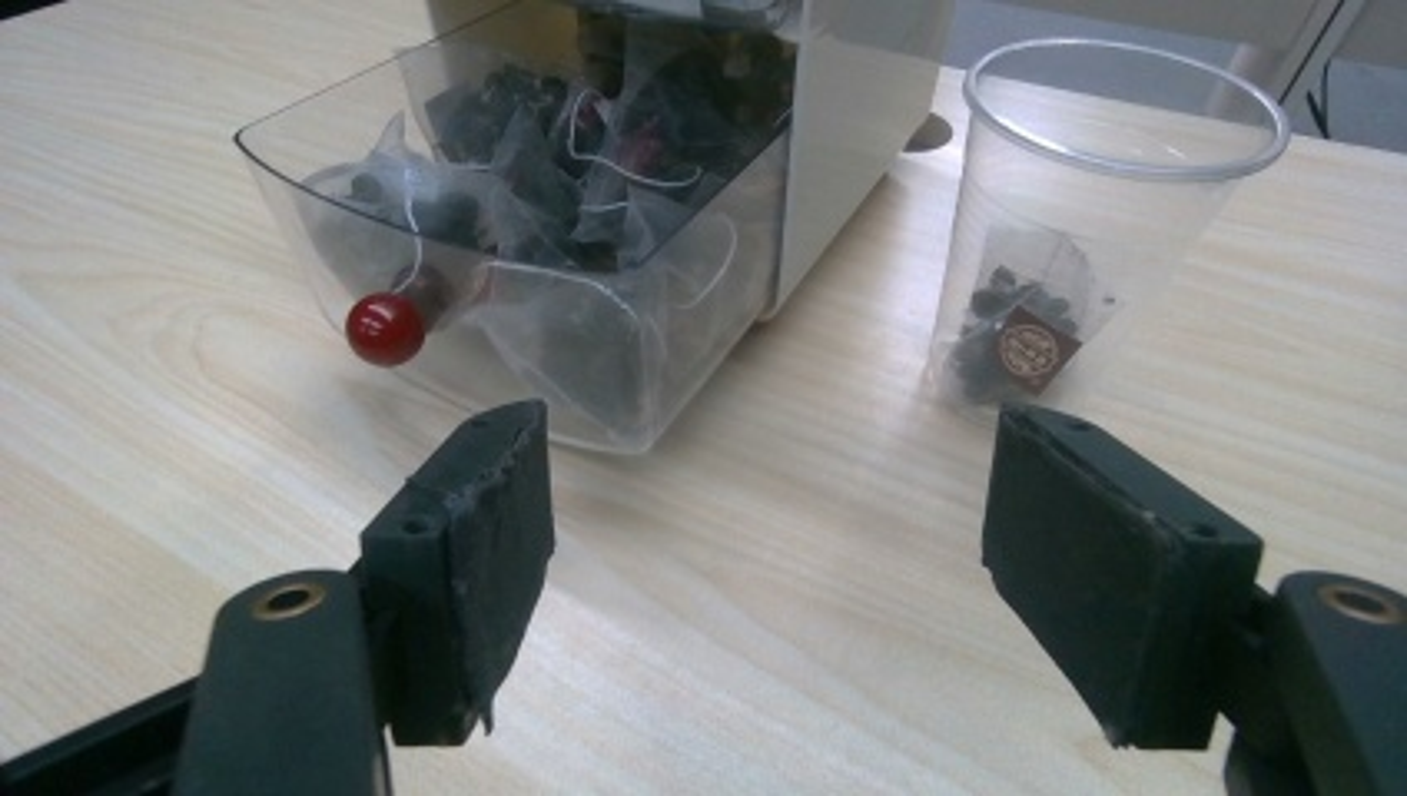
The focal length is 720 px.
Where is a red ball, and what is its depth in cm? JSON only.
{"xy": [383, 320], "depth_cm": 16.4}
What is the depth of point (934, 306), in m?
0.262
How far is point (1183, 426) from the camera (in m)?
0.224
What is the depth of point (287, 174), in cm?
18.4
